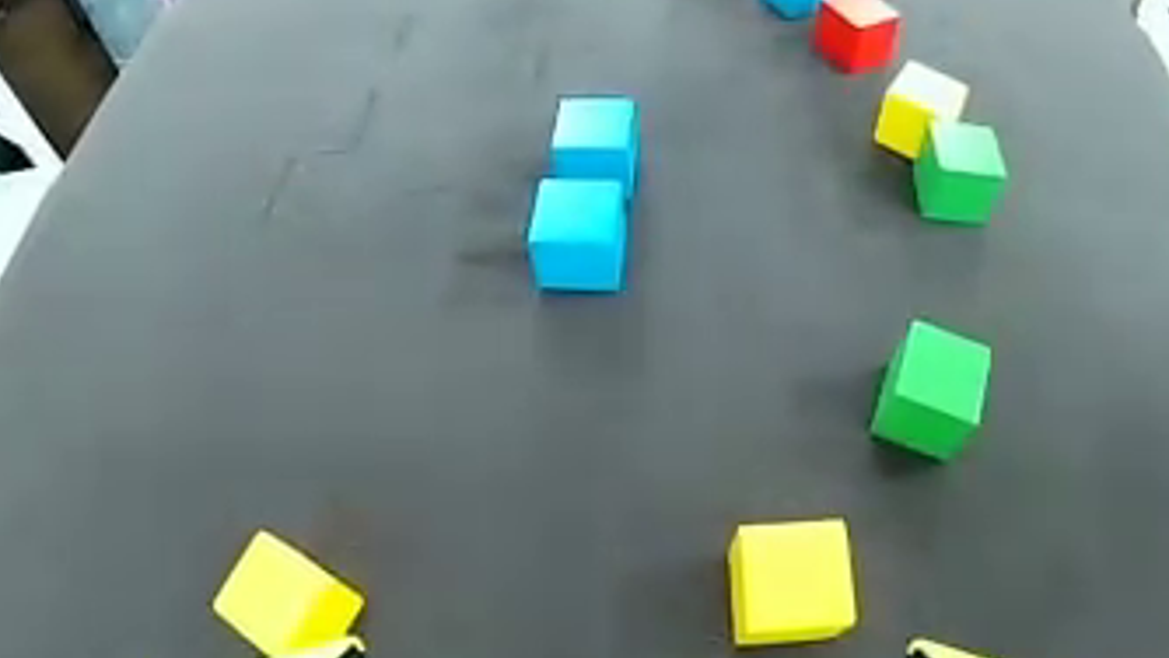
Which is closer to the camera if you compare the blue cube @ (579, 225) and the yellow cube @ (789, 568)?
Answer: The yellow cube
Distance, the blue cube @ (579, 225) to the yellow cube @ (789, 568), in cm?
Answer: 13.4 centimetres
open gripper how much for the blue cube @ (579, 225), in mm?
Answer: 33 millimetres
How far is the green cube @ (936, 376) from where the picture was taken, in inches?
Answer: 8.6 inches
